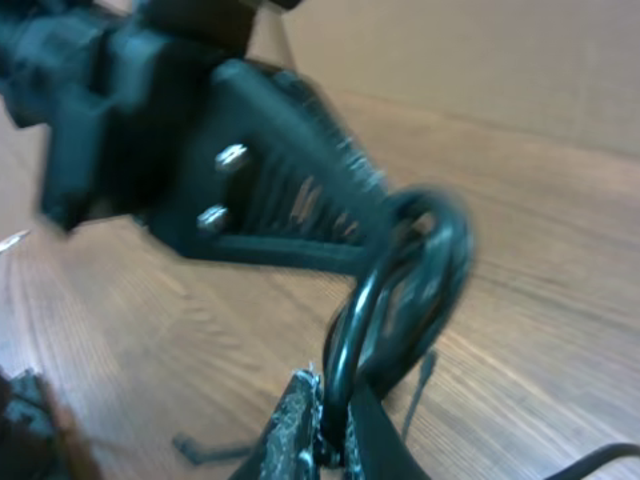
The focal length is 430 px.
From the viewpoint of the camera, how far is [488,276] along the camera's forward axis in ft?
1.60

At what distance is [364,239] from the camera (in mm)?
132

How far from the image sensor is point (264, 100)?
0.12m

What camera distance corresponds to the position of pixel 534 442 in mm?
354

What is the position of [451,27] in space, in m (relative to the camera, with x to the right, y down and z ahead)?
(0.209, -0.338, 0.672)

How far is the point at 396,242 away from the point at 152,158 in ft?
0.26

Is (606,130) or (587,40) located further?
(606,130)

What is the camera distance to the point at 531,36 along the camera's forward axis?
0.58 m

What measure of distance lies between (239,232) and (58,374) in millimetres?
552

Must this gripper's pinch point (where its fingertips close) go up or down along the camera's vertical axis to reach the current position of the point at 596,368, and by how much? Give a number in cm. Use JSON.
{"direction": "down", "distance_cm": 8.4}

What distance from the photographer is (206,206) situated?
0.14 m

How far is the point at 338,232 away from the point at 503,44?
0.62m

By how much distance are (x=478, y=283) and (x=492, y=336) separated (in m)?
0.07

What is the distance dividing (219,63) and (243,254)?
0.190 feet

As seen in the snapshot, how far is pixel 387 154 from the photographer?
0.73m

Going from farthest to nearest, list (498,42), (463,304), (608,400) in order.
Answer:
(498,42), (463,304), (608,400)

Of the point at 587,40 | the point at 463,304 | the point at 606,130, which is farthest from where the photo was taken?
the point at 606,130

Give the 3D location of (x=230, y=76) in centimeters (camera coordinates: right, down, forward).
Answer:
(-2.5, -4.6, 12.2)

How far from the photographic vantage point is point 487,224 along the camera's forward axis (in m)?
0.55

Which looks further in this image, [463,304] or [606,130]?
[606,130]

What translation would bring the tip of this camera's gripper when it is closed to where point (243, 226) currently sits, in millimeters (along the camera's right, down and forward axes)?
(-30, -39, 49)

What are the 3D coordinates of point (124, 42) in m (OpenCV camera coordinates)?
(-0.051, -0.052, 0.115)

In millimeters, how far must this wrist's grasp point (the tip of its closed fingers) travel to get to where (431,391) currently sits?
351

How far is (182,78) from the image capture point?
119 mm

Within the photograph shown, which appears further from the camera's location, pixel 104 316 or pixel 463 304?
pixel 104 316

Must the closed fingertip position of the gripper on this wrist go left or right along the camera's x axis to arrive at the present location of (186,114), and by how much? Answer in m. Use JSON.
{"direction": "left", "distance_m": 0.044}

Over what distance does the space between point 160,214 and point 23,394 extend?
515mm
